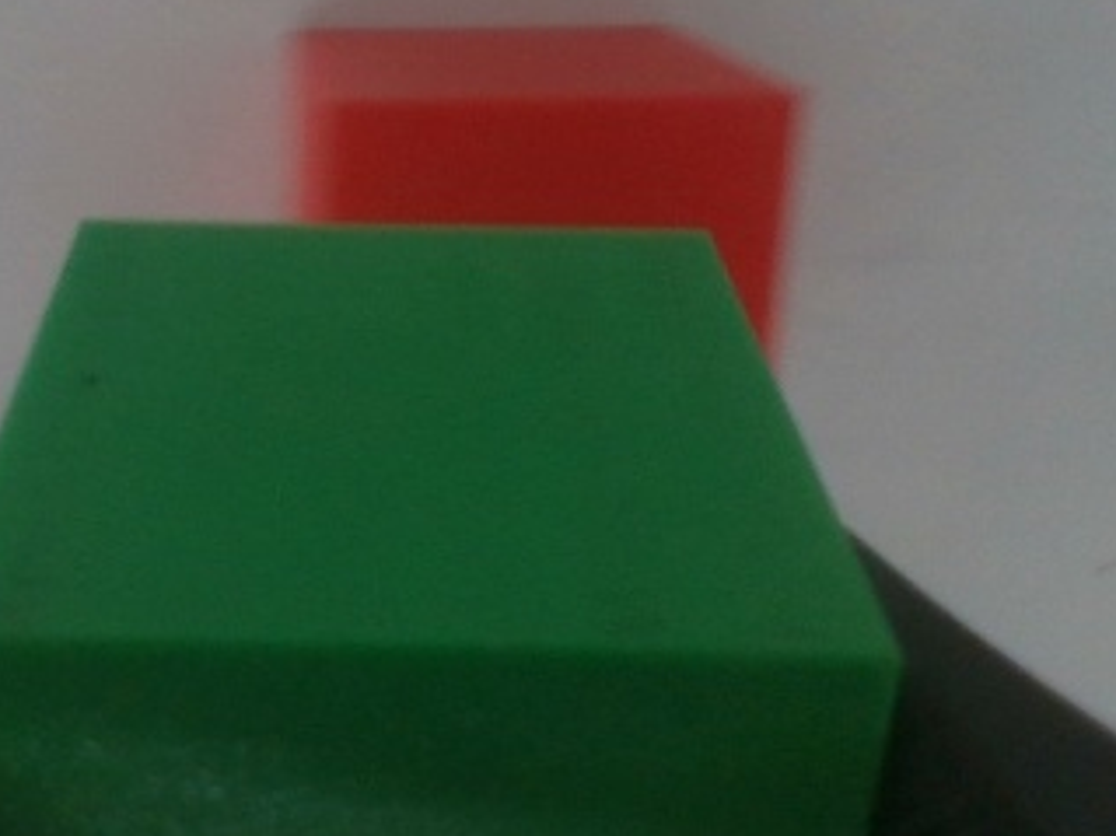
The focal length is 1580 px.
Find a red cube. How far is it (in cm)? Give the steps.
Location: (582, 124)
Endpoints: (294, 71), (786, 206)
Apparent size = √((786 − 294)² + (206 − 71)²) = 510 px
True size ≈ 6.0 cm
Distance from the camera = focal length × true size / apparent size = 1580 × 6.0 / 510 = 18.6 cm
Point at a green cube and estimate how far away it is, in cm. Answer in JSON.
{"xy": [404, 606], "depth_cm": 8.8}
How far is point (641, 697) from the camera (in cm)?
8.7
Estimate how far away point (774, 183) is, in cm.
18.4
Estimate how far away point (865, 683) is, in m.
0.091
